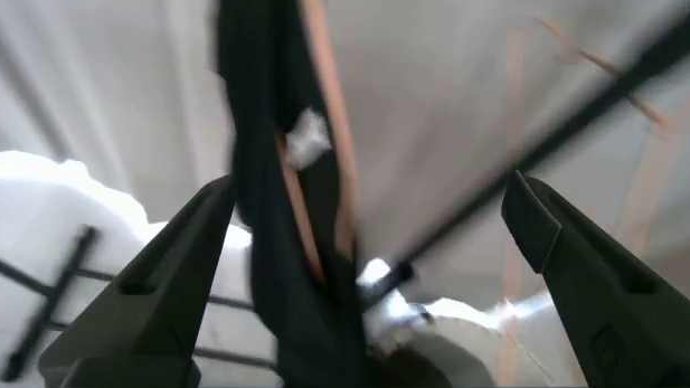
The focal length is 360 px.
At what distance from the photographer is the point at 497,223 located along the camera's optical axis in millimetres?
817

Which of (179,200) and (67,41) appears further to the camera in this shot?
(179,200)

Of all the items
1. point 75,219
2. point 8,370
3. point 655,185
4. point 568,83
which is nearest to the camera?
point 568,83

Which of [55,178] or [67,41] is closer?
[67,41]

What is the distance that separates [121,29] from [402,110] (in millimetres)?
465

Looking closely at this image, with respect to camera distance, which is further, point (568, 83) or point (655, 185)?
point (655, 185)

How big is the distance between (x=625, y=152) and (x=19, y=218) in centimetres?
144.9

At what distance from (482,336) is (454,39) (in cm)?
58.6

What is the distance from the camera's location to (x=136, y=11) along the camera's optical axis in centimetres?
51.6

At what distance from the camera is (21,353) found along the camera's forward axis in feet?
2.772

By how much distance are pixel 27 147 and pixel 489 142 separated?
1161mm

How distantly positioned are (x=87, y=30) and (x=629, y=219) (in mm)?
1073

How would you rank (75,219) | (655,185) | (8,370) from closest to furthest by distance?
(655,185), (8,370), (75,219)

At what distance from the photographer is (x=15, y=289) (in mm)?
917

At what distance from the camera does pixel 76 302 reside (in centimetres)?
94.9

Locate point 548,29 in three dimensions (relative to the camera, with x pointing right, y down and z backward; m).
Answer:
(0.257, -0.208, -0.452)

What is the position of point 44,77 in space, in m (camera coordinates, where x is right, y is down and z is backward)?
(-0.582, -0.225, -0.677)

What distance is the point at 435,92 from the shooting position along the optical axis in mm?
578

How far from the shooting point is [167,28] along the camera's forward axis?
539 mm

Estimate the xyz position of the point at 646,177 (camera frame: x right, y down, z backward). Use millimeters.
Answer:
(531, -30, -627)

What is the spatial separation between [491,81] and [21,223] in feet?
4.080

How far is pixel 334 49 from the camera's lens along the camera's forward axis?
1.823ft

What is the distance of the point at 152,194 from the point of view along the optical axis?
36.53 inches
